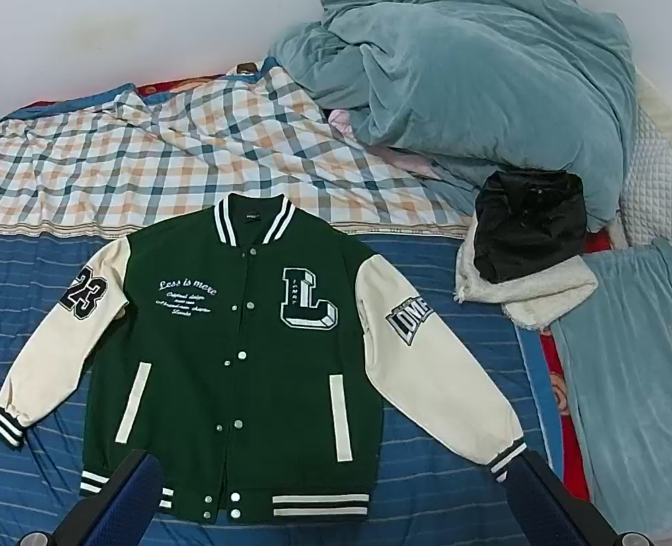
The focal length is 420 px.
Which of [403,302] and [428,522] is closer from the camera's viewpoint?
[428,522]

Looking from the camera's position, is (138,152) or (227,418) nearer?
(227,418)

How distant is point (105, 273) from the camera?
75.7 centimetres

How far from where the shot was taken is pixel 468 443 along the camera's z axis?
63.3 centimetres

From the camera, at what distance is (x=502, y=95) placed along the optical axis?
751 millimetres

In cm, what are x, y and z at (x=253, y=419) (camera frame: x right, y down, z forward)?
(-13.7, 23.8, 63.6)

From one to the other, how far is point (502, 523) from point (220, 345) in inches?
23.04

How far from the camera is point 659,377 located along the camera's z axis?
0.659m

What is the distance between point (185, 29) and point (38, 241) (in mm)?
776

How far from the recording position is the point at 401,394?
690 millimetres

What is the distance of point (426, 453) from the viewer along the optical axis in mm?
627

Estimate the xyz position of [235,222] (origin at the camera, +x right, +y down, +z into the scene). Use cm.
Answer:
(-21.2, -11.1, 86.1)

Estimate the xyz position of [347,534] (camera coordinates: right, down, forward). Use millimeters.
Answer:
(18, 395, 539)

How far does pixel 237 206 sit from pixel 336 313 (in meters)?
0.331

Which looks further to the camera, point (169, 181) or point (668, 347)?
point (169, 181)

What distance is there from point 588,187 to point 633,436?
531 millimetres

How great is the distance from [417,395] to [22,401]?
29.13 inches

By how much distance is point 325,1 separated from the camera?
42.10 inches

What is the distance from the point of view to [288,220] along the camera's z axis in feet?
2.859

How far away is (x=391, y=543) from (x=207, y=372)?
42.1 cm

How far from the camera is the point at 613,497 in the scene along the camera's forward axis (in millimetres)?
558
